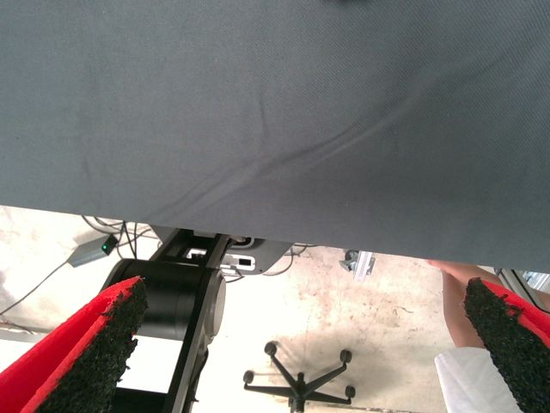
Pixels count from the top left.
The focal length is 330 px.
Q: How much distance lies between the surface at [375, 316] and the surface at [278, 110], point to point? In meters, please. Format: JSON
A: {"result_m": 1.364}
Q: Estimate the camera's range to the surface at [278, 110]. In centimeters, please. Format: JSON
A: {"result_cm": 18.7}
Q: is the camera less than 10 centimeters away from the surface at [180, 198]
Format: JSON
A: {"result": false}
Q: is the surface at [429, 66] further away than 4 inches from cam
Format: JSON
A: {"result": true}
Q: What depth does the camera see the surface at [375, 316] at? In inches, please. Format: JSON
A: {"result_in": 54.8}
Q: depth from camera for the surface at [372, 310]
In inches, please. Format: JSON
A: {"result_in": 54.0}
